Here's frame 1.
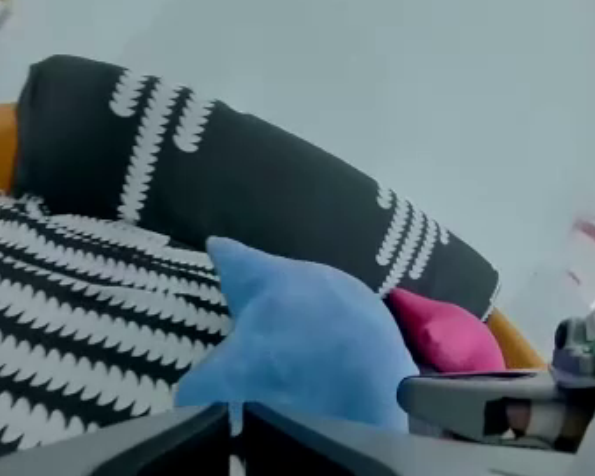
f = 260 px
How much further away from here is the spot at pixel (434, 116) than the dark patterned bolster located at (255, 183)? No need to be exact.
About 100 mm further away.

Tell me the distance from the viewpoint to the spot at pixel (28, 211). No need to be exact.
304 mm, roughly.

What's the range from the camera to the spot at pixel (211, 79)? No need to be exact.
Roughly 474 mm.

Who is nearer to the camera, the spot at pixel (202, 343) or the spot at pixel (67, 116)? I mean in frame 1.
It looks like the spot at pixel (202, 343) is nearer.

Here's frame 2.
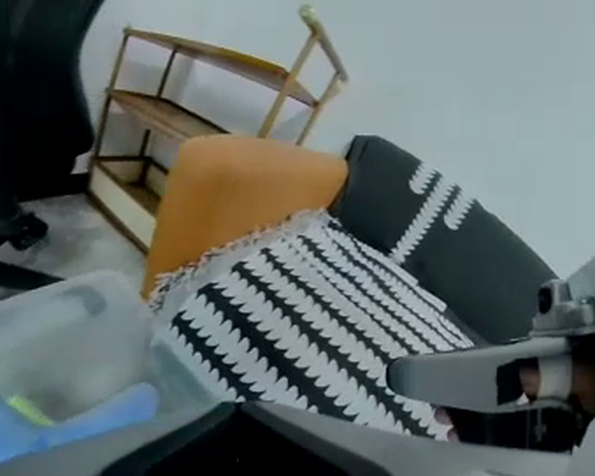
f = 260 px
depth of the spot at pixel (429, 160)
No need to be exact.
The camera is 753 mm from the spot at pixel (429, 160).

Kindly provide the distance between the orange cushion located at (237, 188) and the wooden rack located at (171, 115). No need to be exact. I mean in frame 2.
Just about 649 mm.

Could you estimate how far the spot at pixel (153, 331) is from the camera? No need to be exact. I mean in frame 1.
Estimated at 267 mm.

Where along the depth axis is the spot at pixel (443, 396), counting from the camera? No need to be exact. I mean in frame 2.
It's about 109 mm away.

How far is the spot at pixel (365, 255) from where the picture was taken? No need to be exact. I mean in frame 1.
Roughly 623 mm from the viewpoint.

